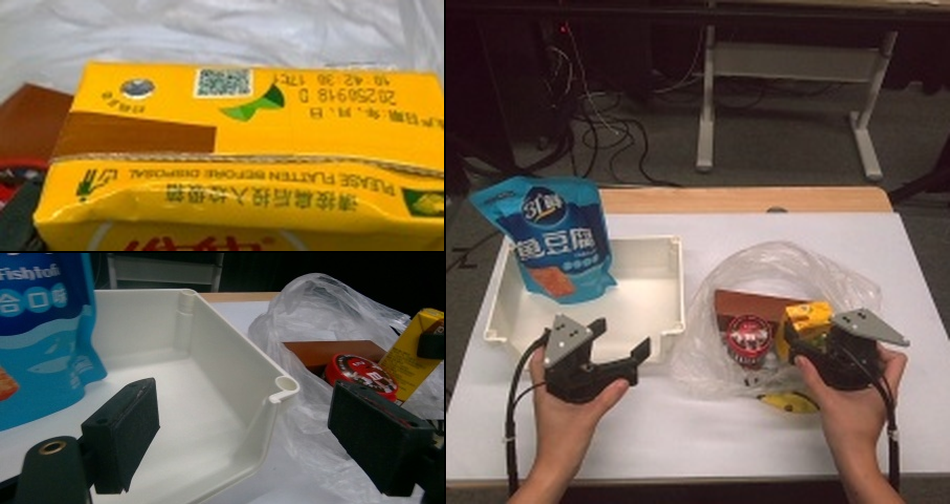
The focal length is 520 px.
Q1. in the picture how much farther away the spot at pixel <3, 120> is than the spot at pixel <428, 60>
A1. 3.9 centimetres.

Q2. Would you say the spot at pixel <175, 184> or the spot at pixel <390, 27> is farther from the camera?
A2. The spot at pixel <390, 27>.

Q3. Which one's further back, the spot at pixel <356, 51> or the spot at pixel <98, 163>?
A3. The spot at pixel <356, 51>.

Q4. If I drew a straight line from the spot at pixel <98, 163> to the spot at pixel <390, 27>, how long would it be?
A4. 16.8 centimetres.

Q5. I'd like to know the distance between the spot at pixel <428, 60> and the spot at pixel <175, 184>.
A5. 12.1 centimetres.

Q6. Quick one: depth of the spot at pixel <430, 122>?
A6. 8.5 centimetres.

